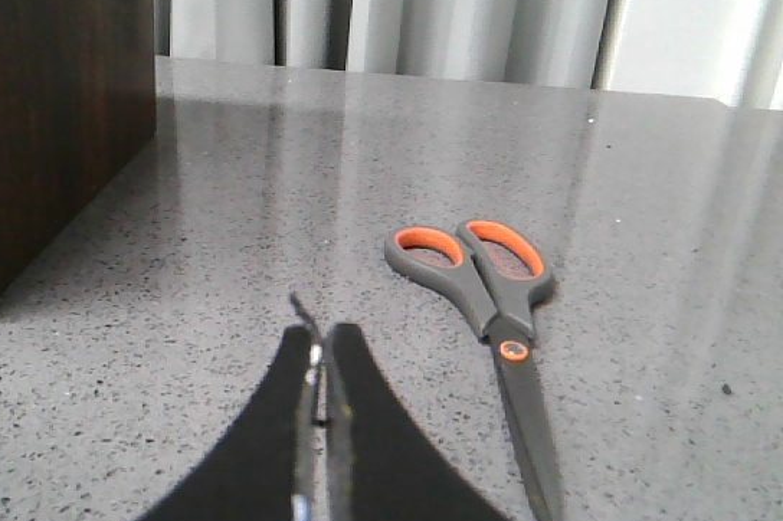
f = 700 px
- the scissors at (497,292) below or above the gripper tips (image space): above
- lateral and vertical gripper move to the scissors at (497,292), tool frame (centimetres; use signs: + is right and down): 7.8, 8.6
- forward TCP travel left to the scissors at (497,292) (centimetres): 17.8
